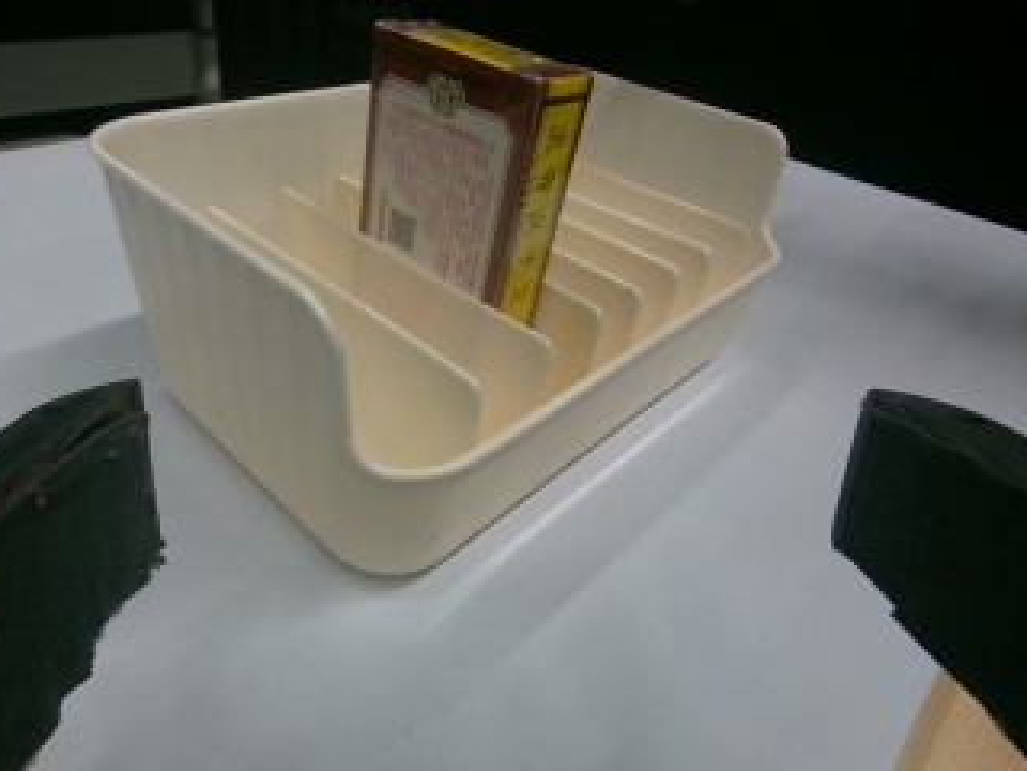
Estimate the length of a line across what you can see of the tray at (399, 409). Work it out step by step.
Actual size ~ 22.2 cm
Opposite edges: (159, 359), (766, 275)
Size in pixels = sqrt((766 - 159)**2 + (359 - 275)**2) = 613 px
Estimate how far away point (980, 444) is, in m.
0.070
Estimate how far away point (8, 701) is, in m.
0.066
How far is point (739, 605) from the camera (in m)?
0.206
